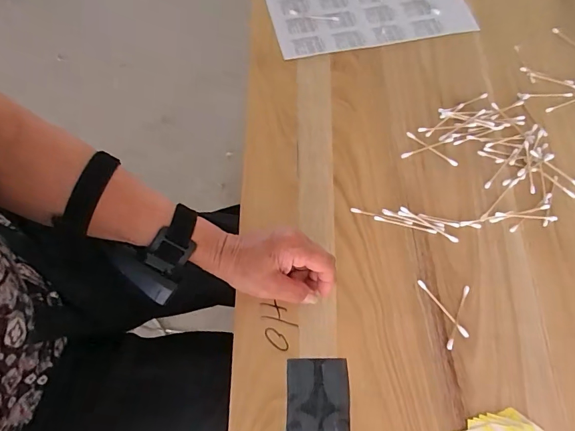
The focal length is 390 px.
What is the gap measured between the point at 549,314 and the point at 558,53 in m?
0.363

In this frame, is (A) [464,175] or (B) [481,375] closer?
(B) [481,375]

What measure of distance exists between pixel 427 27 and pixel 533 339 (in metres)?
0.426

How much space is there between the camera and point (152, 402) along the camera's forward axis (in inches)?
15.32

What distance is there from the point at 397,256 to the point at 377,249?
2.3cm

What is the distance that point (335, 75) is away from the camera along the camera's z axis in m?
0.516

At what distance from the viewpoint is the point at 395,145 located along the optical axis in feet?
1.581

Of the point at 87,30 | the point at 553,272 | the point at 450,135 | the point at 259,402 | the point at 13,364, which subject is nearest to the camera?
the point at 13,364

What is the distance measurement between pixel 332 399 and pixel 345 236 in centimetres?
16.9

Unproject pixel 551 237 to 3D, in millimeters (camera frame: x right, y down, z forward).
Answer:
(299, 25, 444)

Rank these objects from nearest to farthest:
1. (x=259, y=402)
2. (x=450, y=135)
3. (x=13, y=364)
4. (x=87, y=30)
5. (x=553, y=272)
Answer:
(x=13, y=364)
(x=259, y=402)
(x=553, y=272)
(x=450, y=135)
(x=87, y=30)

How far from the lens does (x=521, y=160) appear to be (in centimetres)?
47.5

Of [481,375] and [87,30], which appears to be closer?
[481,375]

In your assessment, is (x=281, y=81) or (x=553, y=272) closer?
(x=553, y=272)

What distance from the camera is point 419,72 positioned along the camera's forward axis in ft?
1.718

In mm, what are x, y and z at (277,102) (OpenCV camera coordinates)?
(-13, -146, 508)

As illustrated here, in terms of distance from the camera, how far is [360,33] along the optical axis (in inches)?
21.68

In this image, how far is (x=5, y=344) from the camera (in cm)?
25.2

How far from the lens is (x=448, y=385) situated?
38.2cm

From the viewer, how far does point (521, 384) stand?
38.7cm

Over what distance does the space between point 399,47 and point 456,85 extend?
3.71 inches

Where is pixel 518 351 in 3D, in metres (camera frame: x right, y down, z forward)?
(0.236, 0.138, 0.401)

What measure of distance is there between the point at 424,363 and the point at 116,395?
30.3cm
